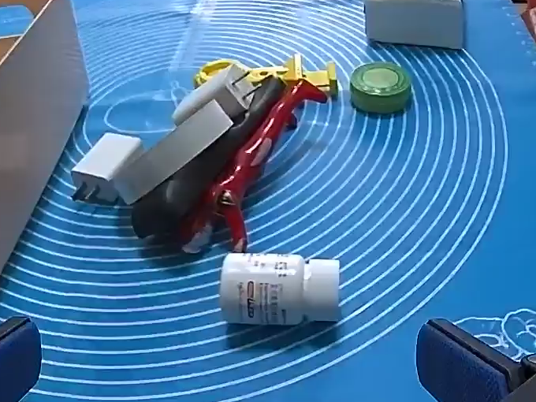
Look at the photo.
how far away is the white pill bottle located at 279,288 from the camera in this shot
A rough figure will do.
approx. 12 in
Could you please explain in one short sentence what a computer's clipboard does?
It temporarily holds copied or cut data so that it can be pasted elsewhere.
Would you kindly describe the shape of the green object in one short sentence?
It is round and flat, like a short disc.
the green round tin located at 381,87, width
A rough figure will do.
approx. 2 in
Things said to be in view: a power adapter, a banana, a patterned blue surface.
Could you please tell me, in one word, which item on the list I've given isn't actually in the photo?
Banana
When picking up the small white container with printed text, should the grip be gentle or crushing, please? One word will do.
Gentle
